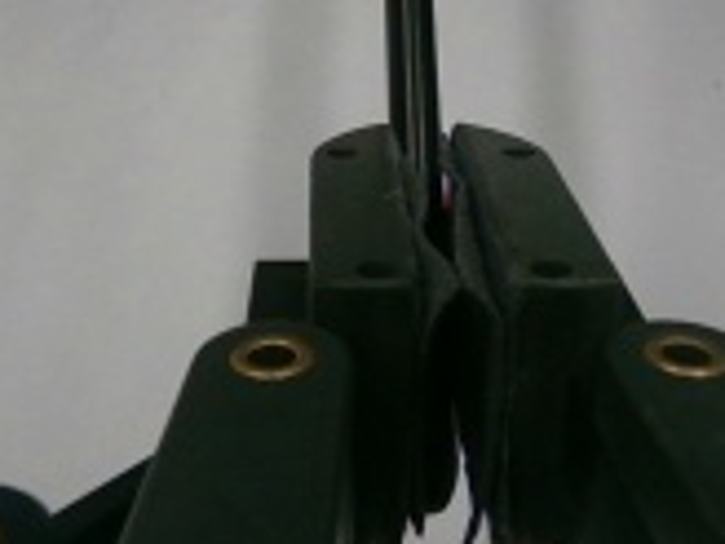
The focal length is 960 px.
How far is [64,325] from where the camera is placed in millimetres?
157

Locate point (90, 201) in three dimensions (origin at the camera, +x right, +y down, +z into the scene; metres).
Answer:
(-0.048, -0.013, 0.169)

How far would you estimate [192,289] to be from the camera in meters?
0.159

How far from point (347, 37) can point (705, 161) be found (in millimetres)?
71

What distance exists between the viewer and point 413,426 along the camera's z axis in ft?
0.285

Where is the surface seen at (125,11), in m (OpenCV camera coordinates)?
(-0.048, -0.053, 0.192)

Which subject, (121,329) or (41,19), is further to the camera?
(41,19)

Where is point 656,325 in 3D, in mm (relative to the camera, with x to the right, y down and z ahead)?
(25, 4, 81)

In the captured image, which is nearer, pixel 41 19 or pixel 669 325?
pixel 669 325

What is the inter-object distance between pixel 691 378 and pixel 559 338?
0.040 ft

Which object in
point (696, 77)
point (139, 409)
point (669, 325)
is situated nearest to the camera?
point (669, 325)

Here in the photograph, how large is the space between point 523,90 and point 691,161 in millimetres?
33

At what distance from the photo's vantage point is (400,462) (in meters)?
0.086

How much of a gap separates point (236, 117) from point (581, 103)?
0.209ft

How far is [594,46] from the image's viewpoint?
0.184m

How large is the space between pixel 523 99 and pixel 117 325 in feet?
0.275

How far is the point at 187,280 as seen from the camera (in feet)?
0.526

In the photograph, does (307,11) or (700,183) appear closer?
(700,183)

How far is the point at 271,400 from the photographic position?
0.073 metres

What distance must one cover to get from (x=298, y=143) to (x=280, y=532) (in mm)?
121

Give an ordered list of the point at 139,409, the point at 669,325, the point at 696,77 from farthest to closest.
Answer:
the point at 696,77, the point at 139,409, the point at 669,325

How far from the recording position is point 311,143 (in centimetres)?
17.4

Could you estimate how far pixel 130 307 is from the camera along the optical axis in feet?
0.519
